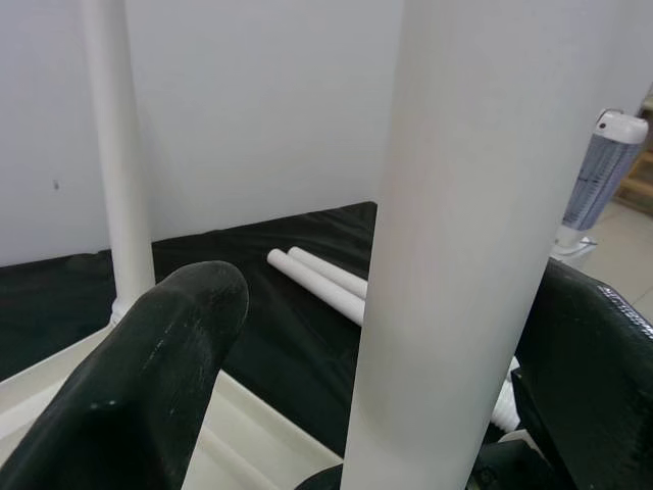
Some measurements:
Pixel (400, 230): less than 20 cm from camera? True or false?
True
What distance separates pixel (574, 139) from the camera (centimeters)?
6.6 cm
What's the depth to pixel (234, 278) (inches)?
3.6 in
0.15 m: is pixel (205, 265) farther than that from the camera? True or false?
False
